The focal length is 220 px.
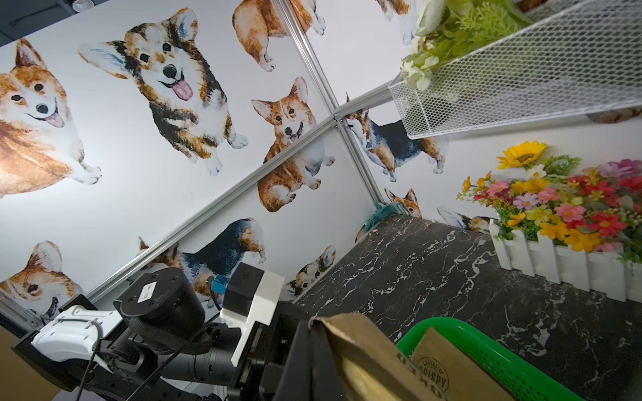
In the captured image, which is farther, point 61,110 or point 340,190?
point 340,190

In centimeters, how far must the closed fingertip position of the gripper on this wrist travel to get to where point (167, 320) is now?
20.9

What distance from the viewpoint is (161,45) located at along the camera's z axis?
2.041ft

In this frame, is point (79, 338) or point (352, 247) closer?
point (79, 338)

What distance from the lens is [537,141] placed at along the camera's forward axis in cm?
41.7

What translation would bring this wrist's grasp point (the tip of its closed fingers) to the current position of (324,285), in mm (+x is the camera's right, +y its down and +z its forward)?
(45, 218, 693)

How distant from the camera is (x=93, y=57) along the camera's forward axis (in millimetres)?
566

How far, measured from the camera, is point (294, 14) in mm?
733

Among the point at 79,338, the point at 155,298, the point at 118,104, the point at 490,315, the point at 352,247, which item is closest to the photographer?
the point at 155,298

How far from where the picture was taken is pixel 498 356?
1.046 ft

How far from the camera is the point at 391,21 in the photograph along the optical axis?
1.662 ft

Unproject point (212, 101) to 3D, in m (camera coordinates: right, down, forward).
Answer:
(-0.303, -0.291, 0.689)

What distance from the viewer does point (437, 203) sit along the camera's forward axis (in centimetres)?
71.8

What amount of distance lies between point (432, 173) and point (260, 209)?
0.558 m

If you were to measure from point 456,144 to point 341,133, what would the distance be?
41.5cm

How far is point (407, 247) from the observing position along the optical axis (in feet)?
2.342

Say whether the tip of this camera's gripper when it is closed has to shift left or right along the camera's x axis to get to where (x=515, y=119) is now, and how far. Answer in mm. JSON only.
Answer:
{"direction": "right", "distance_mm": 280}

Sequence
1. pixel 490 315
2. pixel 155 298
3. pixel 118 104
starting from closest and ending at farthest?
pixel 155 298 → pixel 490 315 → pixel 118 104

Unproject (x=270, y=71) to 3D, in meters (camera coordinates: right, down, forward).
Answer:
(-0.139, -0.411, 0.750)

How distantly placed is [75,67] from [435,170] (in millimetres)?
976

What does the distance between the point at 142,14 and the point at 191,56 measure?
0.449ft

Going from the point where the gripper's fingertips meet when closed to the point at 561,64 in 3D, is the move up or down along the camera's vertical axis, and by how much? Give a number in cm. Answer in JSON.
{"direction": "up", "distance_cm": 19.9}

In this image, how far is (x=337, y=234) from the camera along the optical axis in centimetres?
92.5

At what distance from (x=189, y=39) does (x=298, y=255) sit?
732 mm

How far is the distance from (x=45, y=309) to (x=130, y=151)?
0.432 meters

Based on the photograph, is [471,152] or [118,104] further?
[118,104]

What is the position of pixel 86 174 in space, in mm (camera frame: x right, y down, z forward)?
(-585, -69, 584)
